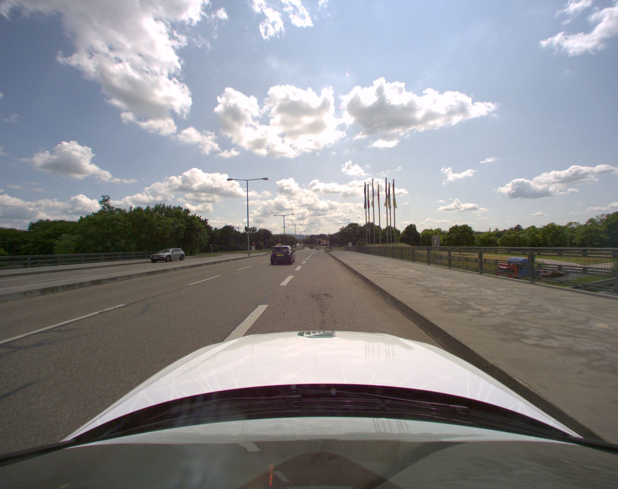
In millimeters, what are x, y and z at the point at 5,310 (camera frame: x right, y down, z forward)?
(-7116, 1536, 5341)

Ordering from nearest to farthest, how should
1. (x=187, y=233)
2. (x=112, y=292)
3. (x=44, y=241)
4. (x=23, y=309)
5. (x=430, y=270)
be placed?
(x=23, y=309) < (x=112, y=292) < (x=430, y=270) < (x=187, y=233) < (x=44, y=241)

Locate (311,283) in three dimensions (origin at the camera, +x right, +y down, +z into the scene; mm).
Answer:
(-69, 1561, 9054)

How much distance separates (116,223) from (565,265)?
4224 centimetres

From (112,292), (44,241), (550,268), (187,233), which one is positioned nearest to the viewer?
(550,268)

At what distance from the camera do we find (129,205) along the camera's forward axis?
119 ft

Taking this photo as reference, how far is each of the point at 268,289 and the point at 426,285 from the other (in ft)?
16.5

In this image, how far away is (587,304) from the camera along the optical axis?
4378 mm

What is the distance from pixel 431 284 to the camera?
23.5ft

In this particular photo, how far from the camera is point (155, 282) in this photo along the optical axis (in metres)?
9.40

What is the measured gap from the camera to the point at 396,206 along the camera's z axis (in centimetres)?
6823

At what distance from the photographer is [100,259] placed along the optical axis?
29.7 meters

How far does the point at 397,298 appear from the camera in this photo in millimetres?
5704

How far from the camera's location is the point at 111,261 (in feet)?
90.8

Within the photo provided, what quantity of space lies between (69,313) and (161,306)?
1.75 meters

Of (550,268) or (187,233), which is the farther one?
(187,233)

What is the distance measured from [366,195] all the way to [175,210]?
4964cm

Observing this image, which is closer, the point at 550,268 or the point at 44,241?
the point at 550,268

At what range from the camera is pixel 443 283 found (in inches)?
282

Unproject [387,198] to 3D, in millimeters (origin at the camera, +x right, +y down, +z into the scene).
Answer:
(20554, -12167, 64432)

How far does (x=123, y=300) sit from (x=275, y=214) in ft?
194

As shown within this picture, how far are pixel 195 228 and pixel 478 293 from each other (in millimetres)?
47199

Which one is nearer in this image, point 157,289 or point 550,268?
point 550,268
